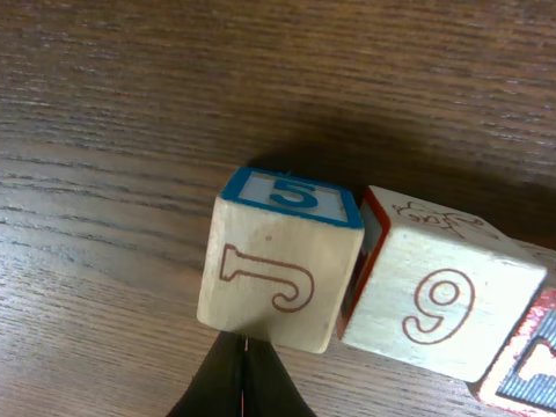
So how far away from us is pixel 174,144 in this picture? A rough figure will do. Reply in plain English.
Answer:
The camera's distance to pixel 174,144 comes out to 10 centimeters.
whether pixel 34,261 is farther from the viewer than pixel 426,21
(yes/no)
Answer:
yes
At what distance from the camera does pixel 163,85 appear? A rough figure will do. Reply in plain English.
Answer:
Measured from the camera, pixel 163,85 is 10 centimeters away.
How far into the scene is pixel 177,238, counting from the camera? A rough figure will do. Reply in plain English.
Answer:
The distance from the camera to pixel 177,238 is 11 centimeters.
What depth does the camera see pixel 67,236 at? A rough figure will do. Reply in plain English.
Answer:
Pixel 67,236 has a depth from the camera of 11 centimeters.
